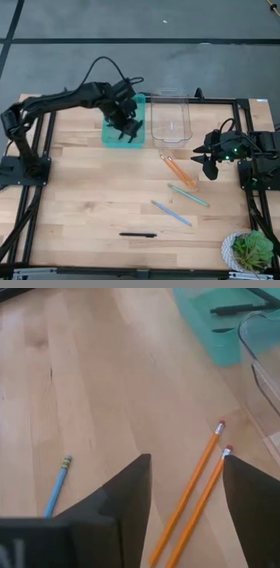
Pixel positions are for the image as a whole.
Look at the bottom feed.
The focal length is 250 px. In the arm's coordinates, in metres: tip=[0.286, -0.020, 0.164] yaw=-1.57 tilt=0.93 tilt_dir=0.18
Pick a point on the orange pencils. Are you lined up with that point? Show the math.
Orange pencils: pixel (184, 496)
Going straight down, the gripper lands at: (215, 534)
Gap right in the picture: about -0.028 m
Gap up in the picture: about 0.038 m
Picture right, in the arm's axes = (cos(yaw), sin(yaw)) = (cos(-1.57), sin(-1.57)) = (0.001, -1.000)
Picture up, in the arm's axes = (-sin(yaw), cos(yaw)) = (1.000, 0.001)
Move = gap right * picture right + gap up * picture up = -0.028 * (0.001, -1.000) + 0.038 * (1.000, 0.001) = (0.038, 0.028) m
Goal = tip + move = (0.286, -0.020) + (0.038, 0.028) = (0.324, 0.008) m
Length of the move = sqrt(0.038^2 + 0.028^2) = 0.047 m
Lined up (within 0.02 m)? 0.047 >= 0.02, so no
